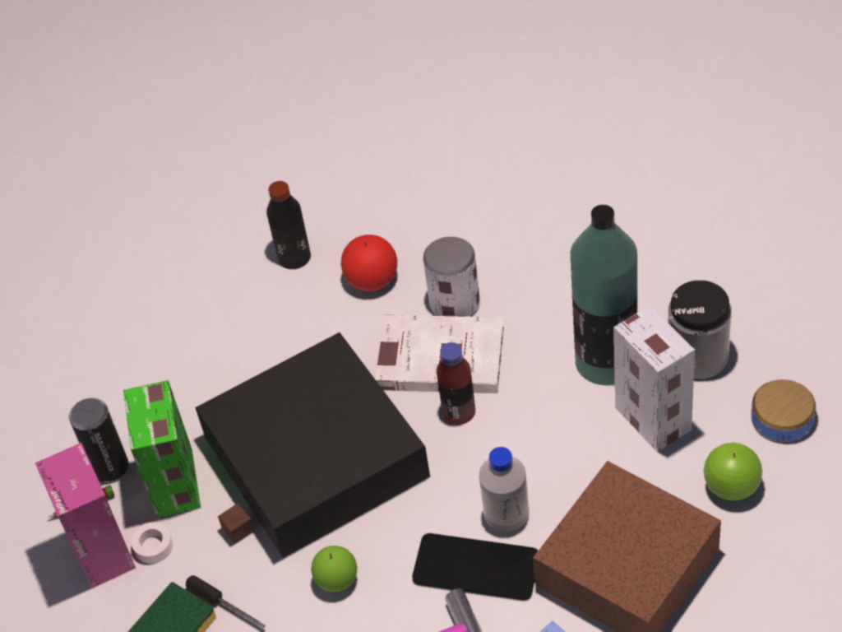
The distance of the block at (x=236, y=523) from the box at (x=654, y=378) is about 0.58 m.
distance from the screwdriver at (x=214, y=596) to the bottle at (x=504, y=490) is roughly 0.40 m
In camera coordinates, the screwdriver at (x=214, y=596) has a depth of 2.32 m.
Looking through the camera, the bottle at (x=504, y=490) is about 2.29 m away.
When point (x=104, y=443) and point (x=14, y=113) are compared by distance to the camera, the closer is point (x=104, y=443).
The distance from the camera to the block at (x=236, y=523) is 2.37 m.
